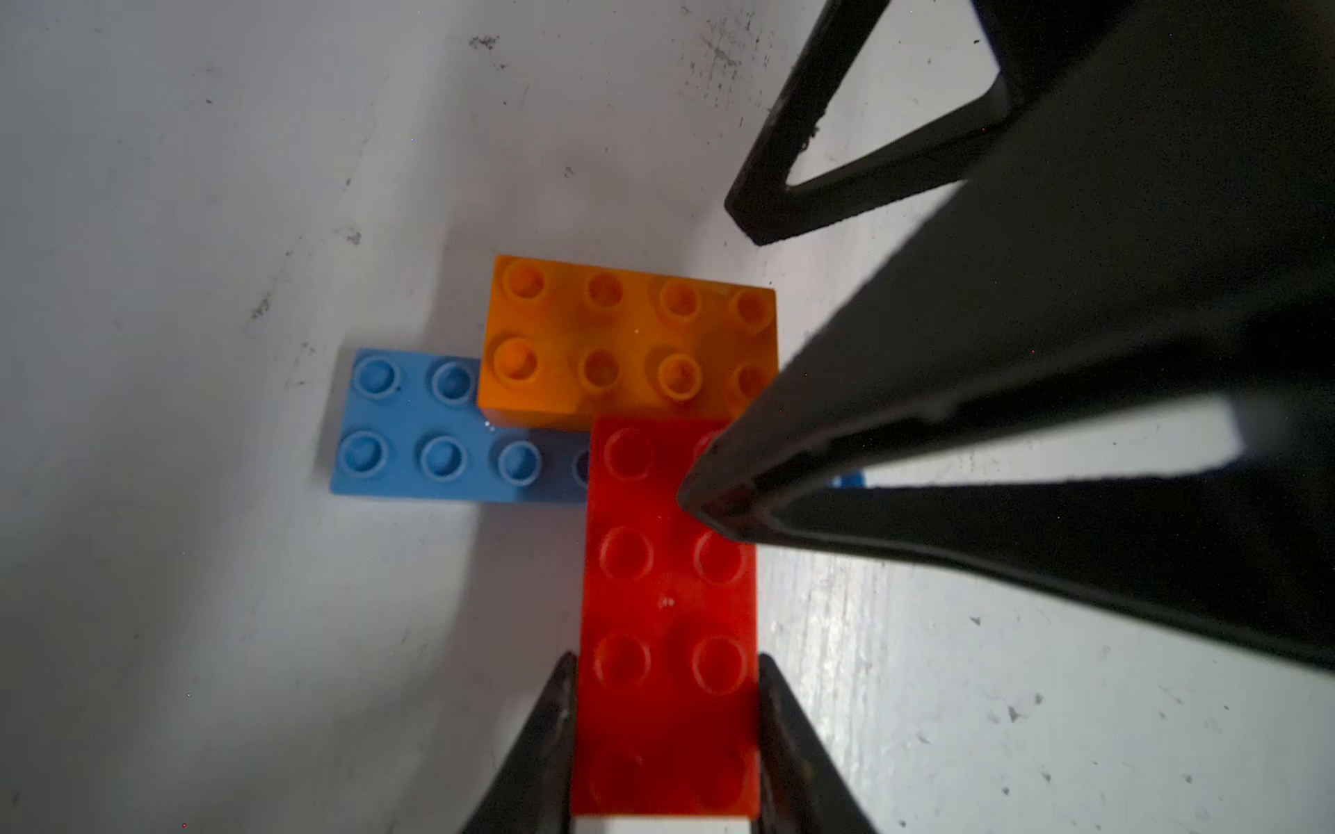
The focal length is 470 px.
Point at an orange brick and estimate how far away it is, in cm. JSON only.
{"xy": [628, 339], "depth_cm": 9.8}
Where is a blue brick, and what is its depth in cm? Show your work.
Position in the image: (419, 433)
Edges: (457, 499), (468, 358)
Apparent size = √((468 - 457)² + (499 - 358)²) = 141 px
Real size ≈ 3.0 cm
Distance = focal length × real size / apparent size = 470 × 3.0 / 141 = 10.0 cm
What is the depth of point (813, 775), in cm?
6.4
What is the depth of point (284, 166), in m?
0.133
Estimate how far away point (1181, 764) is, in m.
0.143
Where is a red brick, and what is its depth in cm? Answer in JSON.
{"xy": [668, 614], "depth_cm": 8.4}
